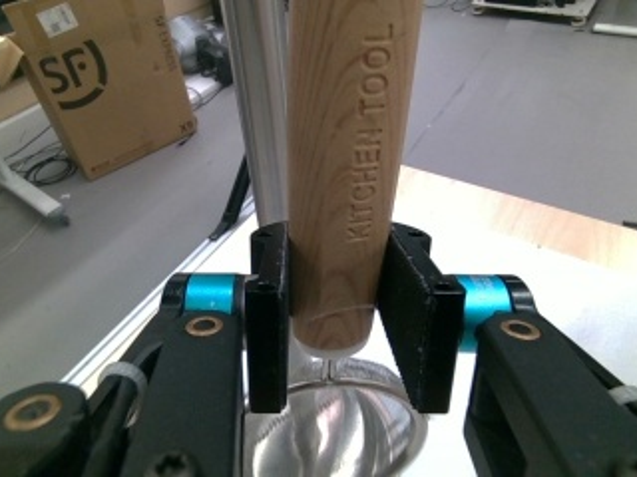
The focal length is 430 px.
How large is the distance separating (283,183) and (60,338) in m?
1.299

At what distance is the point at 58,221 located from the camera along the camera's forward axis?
61.49 inches

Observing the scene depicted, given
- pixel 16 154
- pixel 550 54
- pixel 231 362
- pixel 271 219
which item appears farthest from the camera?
pixel 550 54

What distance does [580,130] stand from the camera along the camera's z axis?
1.870 meters

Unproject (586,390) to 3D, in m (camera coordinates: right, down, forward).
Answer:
(0.035, 0.020, 0.057)

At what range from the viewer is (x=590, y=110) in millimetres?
1981

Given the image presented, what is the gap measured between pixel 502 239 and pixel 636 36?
2.824 m

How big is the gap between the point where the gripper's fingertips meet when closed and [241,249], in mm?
441

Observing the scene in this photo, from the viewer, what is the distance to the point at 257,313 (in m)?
0.077

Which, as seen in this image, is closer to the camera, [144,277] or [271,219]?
[271,219]

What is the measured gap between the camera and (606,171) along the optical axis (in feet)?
5.439

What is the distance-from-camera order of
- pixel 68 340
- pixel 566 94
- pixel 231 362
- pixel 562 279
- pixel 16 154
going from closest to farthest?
pixel 231 362
pixel 562 279
pixel 68 340
pixel 16 154
pixel 566 94

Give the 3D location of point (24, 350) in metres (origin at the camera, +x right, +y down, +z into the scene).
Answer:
(-0.832, 0.319, 1.172)

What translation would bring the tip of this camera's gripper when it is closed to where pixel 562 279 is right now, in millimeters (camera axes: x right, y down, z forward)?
(259, 37, 365)

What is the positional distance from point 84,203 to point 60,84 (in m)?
0.442

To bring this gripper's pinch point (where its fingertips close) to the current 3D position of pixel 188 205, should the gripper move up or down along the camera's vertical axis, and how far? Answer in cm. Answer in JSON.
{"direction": "up", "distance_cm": 13.1}

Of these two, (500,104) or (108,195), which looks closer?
(108,195)

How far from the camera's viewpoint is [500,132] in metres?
1.879

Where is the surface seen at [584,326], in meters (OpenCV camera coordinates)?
(0.260, 0.087, 0.435)

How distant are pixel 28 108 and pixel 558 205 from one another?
2.577m

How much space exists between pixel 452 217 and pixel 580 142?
62.06 inches

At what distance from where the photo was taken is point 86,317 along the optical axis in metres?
1.252

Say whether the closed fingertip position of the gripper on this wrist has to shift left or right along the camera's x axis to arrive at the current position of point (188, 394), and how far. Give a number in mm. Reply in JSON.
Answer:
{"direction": "left", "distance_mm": 20}

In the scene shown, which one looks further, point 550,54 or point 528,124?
point 550,54

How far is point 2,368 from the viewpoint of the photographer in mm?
1133

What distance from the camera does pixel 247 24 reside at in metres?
0.128

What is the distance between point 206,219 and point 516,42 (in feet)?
7.036
